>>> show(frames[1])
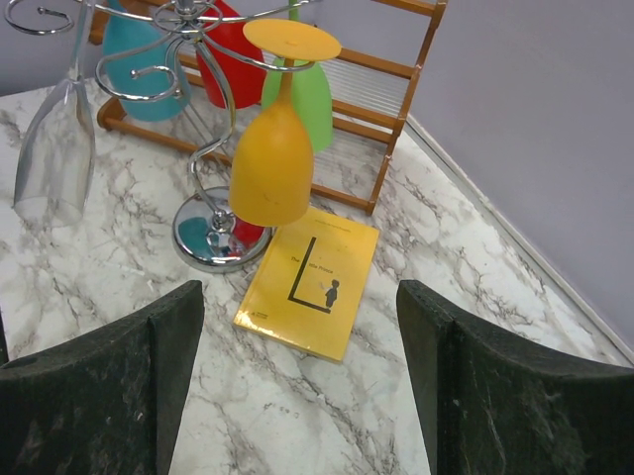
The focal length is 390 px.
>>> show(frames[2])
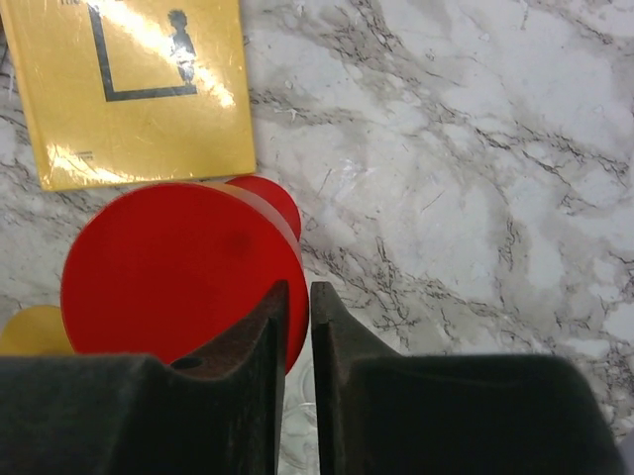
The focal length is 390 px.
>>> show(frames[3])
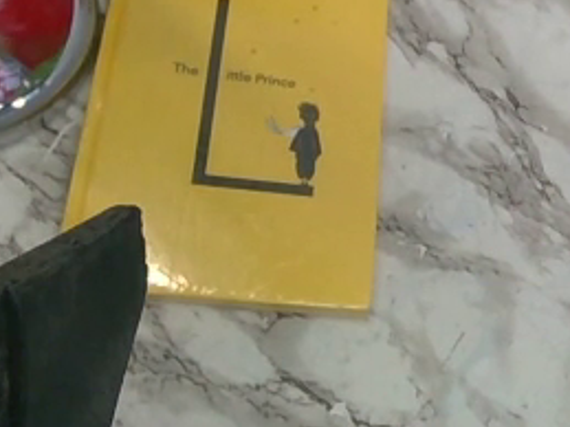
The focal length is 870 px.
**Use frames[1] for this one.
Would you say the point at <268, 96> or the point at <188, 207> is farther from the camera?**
The point at <188, 207>

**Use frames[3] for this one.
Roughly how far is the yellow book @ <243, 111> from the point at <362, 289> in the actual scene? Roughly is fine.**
110 millimetres

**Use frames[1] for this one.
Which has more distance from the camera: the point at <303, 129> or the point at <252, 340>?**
The point at <252, 340>

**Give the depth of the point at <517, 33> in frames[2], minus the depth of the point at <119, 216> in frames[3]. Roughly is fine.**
127 millimetres

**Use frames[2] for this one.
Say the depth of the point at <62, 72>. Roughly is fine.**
250 millimetres

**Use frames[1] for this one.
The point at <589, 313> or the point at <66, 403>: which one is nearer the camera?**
The point at <66, 403>

